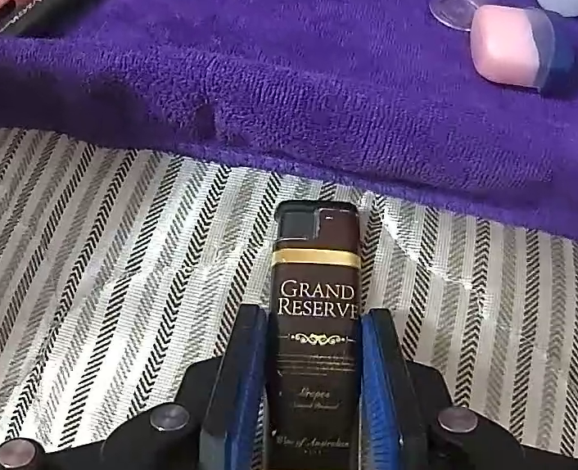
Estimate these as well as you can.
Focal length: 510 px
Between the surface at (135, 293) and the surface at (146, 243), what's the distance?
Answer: 1.5 cm
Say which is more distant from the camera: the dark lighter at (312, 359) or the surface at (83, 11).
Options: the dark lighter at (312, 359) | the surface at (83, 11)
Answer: the surface at (83, 11)
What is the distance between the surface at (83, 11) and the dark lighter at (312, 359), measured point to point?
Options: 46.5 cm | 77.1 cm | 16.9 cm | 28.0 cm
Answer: 16.9 cm
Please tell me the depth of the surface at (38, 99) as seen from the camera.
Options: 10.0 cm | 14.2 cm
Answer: 14.2 cm
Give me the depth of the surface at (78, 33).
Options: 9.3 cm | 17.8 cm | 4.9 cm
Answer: 17.8 cm
